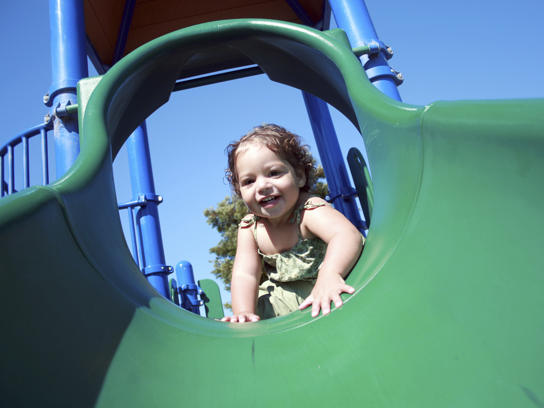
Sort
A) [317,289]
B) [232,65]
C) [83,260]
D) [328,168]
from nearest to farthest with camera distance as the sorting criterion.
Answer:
[83,260], [317,289], [232,65], [328,168]

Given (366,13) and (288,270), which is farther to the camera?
(366,13)

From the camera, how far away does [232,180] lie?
1.70 m

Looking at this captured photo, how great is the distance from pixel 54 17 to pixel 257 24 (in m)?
1.10

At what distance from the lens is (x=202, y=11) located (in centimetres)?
331

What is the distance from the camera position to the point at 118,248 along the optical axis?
931 mm

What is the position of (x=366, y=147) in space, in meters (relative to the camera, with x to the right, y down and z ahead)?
(0.24, -0.14, 1.01)

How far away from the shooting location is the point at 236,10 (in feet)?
10.9

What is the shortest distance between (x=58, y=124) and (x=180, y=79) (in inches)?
22.2

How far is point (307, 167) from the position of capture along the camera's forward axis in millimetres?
1638

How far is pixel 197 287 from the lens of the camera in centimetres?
308

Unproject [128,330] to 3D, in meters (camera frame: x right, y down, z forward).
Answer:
(-0.25, 0.23, 0.73)

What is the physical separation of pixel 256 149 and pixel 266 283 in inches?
19.5

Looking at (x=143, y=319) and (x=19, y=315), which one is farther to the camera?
(x=143, y=319)

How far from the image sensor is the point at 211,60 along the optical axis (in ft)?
4.90

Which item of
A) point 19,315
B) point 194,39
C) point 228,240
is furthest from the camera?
point 228,240

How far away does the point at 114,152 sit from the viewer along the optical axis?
133 centimetres

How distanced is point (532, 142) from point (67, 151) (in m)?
1.48

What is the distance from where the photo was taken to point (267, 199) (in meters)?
1.28

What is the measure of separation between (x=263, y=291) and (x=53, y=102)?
1.14 m

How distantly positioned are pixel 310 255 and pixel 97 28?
8.55ft

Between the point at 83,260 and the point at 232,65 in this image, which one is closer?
the point at 83,260

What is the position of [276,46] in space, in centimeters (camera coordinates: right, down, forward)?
(1, -52, 135)
